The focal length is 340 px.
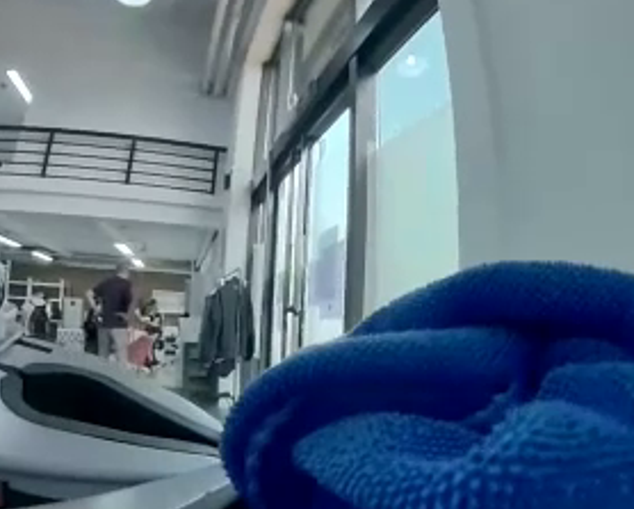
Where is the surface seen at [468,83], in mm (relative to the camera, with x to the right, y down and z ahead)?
(314, -361, 648)

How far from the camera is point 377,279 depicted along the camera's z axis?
1570mm

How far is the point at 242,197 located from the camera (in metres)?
4.162

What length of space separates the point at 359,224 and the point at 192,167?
393.7cm

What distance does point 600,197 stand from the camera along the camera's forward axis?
15.74 inches

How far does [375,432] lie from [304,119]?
254.5 centimetres

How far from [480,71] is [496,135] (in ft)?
0.510

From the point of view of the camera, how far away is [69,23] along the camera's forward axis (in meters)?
3.779

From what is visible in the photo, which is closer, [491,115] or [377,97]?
[491,115]

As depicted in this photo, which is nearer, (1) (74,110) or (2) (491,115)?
(2) (491,115)

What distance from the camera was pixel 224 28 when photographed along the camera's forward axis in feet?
13.252

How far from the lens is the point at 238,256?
13.273 ft

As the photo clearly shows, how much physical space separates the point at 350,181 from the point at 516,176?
1224 mm

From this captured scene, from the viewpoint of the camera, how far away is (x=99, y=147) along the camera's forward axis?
14.133 feet

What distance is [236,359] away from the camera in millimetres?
3067

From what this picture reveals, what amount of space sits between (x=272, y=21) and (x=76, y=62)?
2.881 meters

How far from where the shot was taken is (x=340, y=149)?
6.728 feet

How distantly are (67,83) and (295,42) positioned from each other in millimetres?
3282

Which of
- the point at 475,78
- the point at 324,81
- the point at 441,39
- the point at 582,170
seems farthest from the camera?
the point at 324,81

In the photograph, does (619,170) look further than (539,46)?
No

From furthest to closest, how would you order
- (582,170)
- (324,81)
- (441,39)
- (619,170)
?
1. (324,81)
2. (441,39)
3. (582,170)
4. (619,170)

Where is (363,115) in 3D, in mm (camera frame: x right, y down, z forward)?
(244, -733, 1738)

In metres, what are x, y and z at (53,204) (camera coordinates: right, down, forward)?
(-3.562, -0.738, 3.972)
